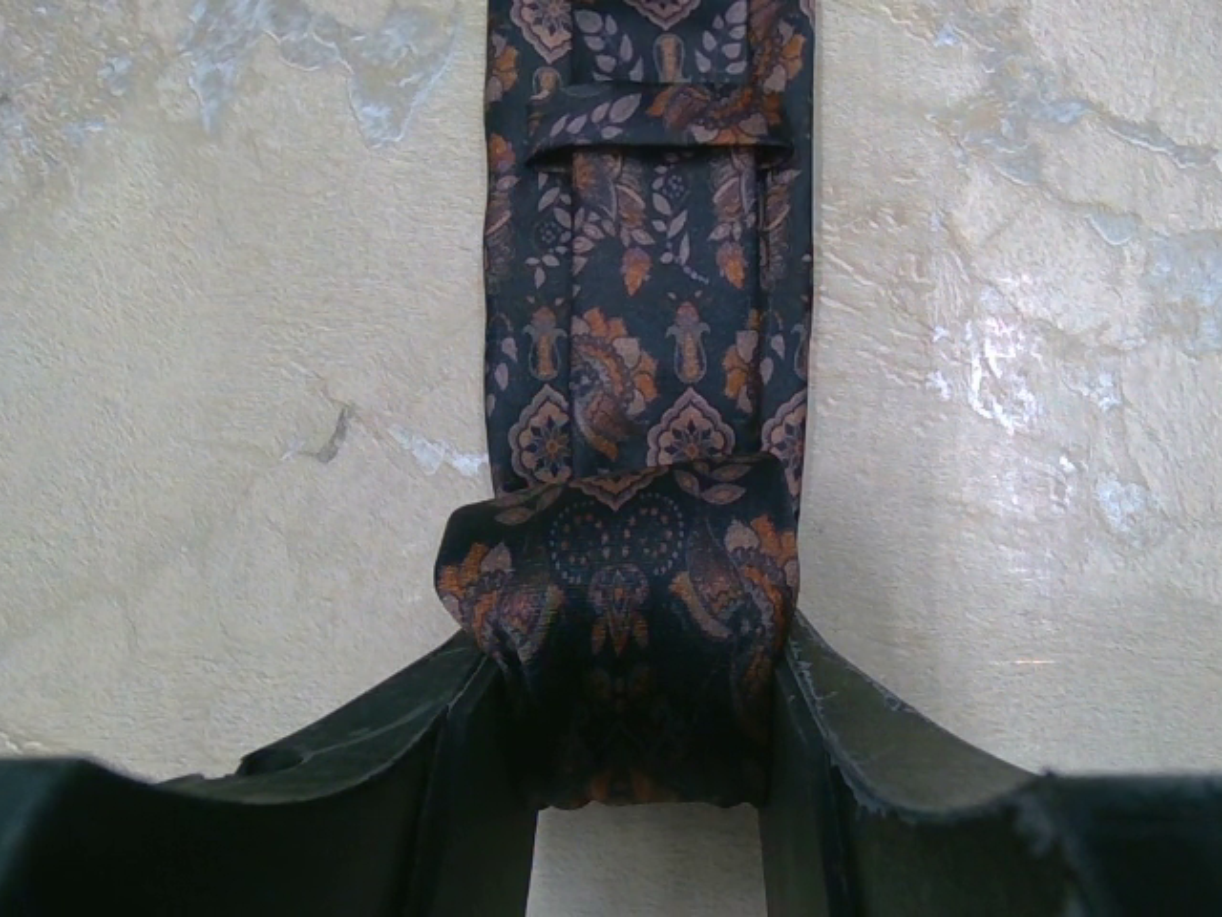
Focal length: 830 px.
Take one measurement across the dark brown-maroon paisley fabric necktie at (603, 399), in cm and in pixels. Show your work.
Actual span ≈ 6.1 cm
Endpoints: (485, 393), (807, 410)
Span in the image = sqrt((807 - 485)^2 + (410 - 393)^2) = 322 px
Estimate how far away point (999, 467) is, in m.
0.155
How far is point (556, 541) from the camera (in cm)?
11.4
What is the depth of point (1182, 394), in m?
0.155
